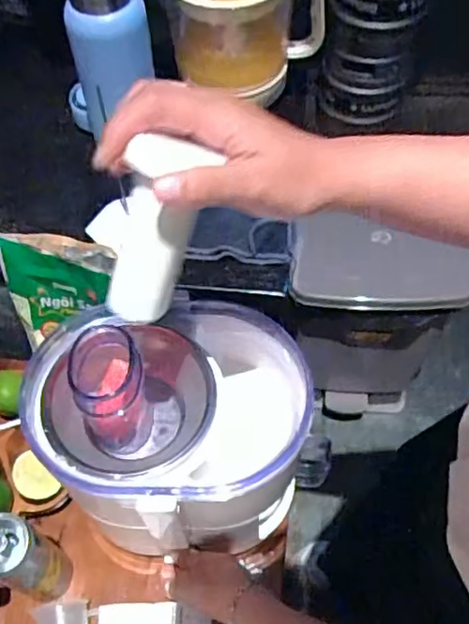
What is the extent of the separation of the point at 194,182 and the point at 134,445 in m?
0.266

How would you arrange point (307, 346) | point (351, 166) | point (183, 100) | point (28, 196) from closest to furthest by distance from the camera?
point (183, 100) < point (351, 166) < point (28, 196) < point (307, 346)

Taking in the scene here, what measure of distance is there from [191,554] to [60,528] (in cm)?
19.3

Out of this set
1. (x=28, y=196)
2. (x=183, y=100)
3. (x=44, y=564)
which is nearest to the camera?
(x=183, y=100)

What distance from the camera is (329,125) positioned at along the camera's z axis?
66.97 inches

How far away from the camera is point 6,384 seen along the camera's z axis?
653mm

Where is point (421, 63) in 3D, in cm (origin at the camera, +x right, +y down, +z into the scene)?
(46.3, -60.8, 162.9)

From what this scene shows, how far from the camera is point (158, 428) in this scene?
52.1 centimetres

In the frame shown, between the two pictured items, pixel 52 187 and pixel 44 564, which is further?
pixel 52 187

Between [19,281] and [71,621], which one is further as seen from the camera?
[19,281]

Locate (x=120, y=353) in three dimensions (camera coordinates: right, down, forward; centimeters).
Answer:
(-9.3, 3.5, 48.0)

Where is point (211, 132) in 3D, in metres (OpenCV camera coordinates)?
(-0.014, -0.095, 0.343)

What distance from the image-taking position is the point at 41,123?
75.6 cm

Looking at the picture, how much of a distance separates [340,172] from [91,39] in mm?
344

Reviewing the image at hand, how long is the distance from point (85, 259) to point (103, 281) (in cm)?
2.9

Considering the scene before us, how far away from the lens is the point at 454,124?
5.882 ft

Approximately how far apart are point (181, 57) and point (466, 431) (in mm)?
535

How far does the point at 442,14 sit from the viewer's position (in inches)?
61.11

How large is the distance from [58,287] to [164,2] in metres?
0.313

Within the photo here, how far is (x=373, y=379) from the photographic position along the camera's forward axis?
1266mm

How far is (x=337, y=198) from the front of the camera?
1.218 ft

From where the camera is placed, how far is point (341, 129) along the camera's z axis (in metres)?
1.708

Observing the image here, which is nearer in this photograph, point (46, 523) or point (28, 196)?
point (46, 523)
